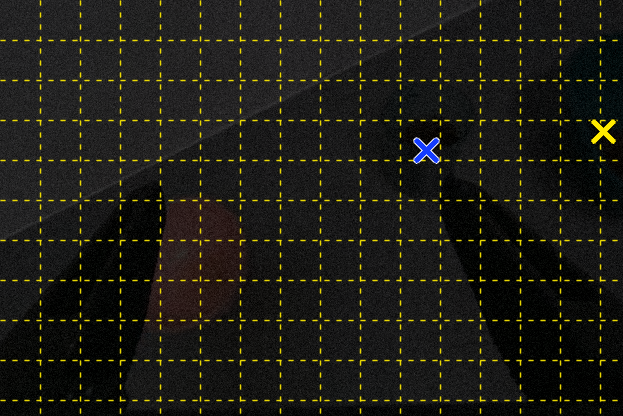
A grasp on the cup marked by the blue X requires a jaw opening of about 0.083 meters.
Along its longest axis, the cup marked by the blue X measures 0.124 meters.
